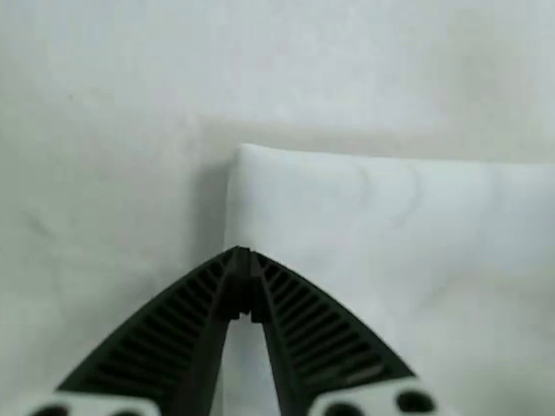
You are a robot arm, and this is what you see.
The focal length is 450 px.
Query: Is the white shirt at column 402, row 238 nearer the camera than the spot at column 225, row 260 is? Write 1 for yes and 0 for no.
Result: 0
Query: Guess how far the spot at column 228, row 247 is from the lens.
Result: around 142 millimeters
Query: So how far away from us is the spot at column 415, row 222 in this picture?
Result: around 153 millimeters
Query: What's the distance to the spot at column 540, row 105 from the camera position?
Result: around 163 millimeters
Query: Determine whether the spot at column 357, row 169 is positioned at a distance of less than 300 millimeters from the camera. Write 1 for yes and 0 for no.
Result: 1
